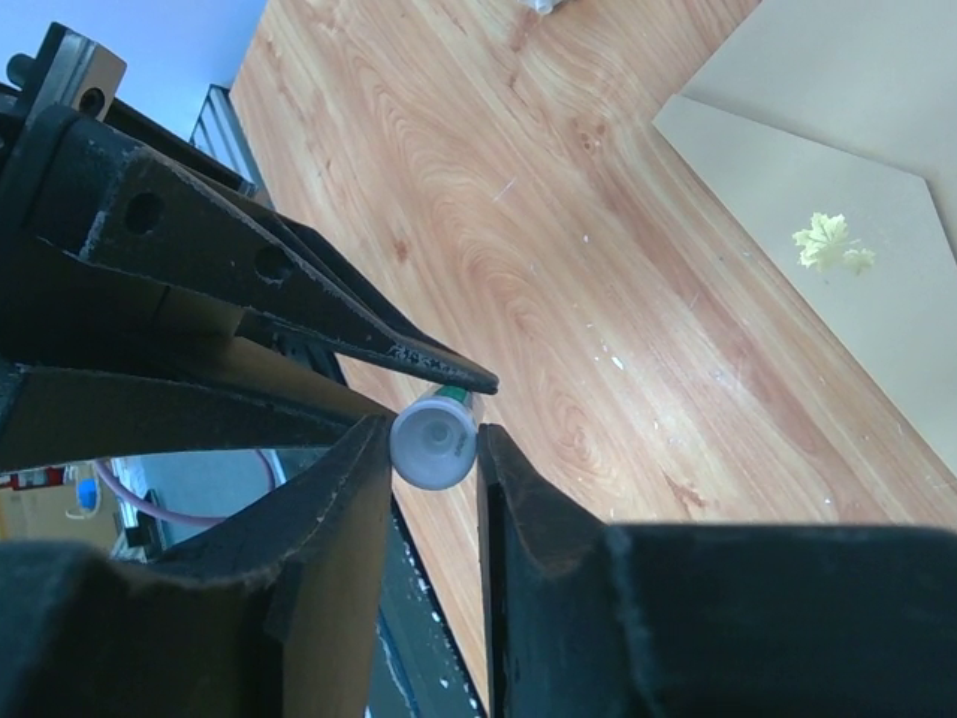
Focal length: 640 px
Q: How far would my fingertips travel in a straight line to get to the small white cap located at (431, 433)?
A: 10 millimeters
